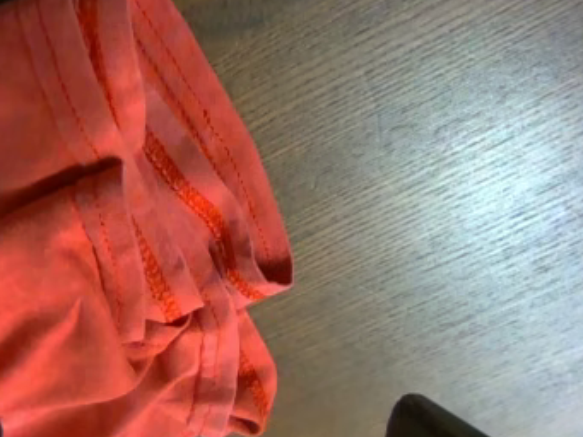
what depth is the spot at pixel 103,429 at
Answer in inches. 8.0 in
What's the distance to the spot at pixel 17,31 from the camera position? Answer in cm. 12.9 cm
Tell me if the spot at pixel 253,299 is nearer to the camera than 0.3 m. yes
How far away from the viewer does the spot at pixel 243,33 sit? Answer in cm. 16.5 cm
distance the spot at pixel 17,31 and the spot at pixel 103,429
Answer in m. 0.148 m
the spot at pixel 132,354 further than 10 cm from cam yes
